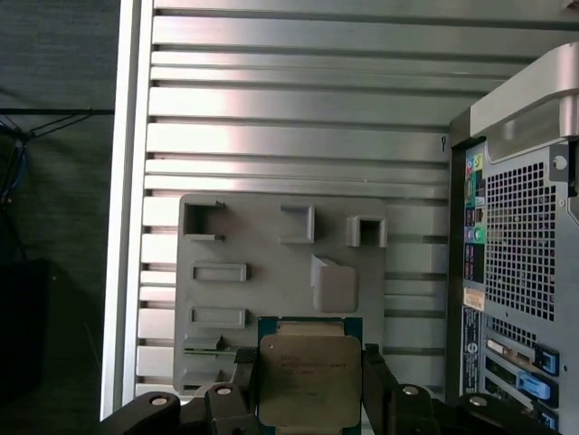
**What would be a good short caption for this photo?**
Robot gripper holding a computer chip

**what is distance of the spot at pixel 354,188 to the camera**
I'd estimate 38.5 centimetres.

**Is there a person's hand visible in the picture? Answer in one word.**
No

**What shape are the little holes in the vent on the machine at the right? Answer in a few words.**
Small squares

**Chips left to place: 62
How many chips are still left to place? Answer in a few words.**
62 chips

